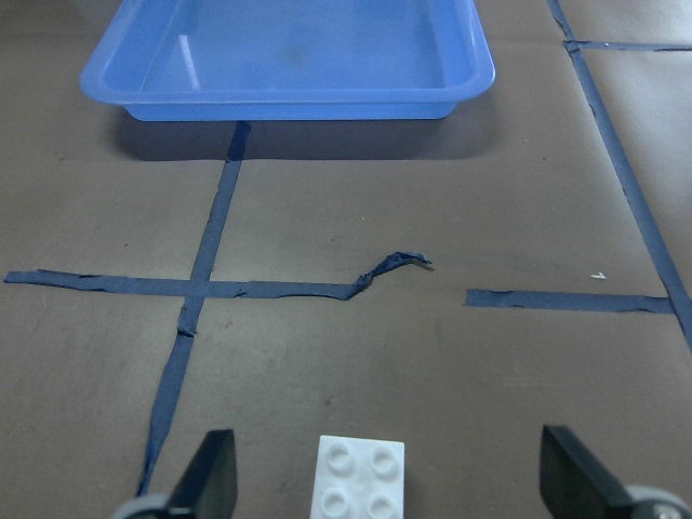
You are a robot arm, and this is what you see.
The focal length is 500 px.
Please state the horizontal and vertical adjustment that aligns the gripper's axis with the tray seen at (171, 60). I need it in cm. Roughly is fine. Say it as you would aloud.
Answer: Fifteen centimetres to the left, eighteen centimetres up
I'd like the distance from the camera to the tray. I need it in cm. Roughly is fine. Say it as you would aloud.
Answer: Thirty-nine centimetres
